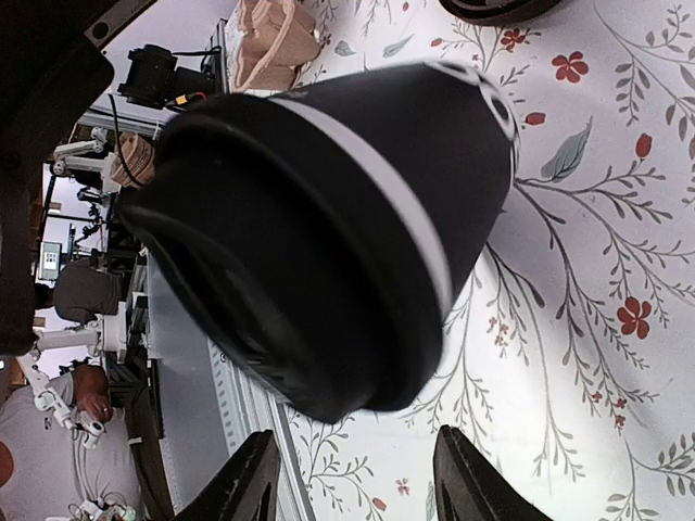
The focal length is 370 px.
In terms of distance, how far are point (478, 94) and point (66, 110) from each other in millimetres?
131

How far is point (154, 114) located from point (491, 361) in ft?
2.78

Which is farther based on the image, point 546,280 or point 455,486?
point 546,280

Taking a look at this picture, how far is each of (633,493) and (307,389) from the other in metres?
0.13

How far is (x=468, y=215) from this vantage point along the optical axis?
79 mm

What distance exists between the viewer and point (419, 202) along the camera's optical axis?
6.5cm

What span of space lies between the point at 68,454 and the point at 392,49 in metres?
1.11

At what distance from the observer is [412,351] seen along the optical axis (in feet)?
0.20

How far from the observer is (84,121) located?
647mm

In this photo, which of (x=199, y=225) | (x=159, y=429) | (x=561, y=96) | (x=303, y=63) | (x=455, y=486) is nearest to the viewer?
(x=199, y=225)

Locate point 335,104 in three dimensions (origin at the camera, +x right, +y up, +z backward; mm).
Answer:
(-3, 29, -67)

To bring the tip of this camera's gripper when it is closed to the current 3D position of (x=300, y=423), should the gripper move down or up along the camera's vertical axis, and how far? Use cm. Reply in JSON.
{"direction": "down", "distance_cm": 6.7}

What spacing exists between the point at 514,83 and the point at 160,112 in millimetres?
806

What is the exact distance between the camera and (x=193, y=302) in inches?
3.04

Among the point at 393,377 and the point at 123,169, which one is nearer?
the point at 393,377

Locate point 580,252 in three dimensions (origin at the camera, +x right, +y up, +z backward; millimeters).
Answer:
(87, 2, -121)

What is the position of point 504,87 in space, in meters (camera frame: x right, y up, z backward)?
(0.072, 0.079, -0.150)

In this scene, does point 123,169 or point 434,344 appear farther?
point 123,169

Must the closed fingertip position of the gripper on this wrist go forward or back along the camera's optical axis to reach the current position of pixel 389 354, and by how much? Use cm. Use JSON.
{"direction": "back", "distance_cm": 3.0}

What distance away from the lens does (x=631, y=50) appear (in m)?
0.10

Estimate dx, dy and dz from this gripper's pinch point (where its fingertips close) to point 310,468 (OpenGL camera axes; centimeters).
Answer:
(-3.0, -9.9, -14.2)

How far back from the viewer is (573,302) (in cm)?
12.1

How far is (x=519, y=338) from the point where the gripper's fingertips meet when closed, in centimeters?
8.3

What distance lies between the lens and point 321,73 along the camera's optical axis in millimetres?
272

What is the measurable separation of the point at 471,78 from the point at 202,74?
50.8 centimetres

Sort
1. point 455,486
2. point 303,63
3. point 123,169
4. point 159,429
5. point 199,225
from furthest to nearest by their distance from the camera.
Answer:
point 123,169 → point 159,429 → point 303,63 → point 455,486 → point 199,225

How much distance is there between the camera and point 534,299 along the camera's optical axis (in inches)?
5.29
